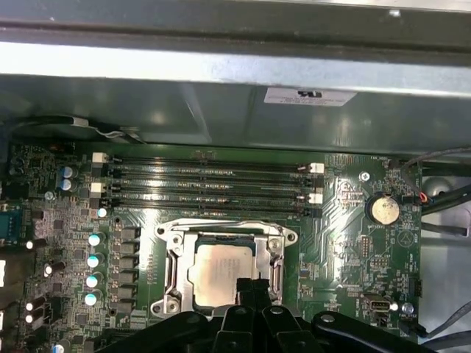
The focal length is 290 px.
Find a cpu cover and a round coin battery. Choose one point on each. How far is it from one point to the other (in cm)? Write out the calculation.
Cpu cover: at (177, 260), depth ≈ 20.5 cm
Round coin battery: at (384, 210), depth ≈ 20.8 cm
Gap across the image ≈ 15.1 cm
Depth gap = 20.8 − 20.5 = 0.3 cm
Total distance = √(gap across the image² + depth gap²) = √(15.1² + 0.3²) = 15.1 cm
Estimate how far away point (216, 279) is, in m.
0.203
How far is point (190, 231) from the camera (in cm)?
20.8
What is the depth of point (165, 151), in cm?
21.2
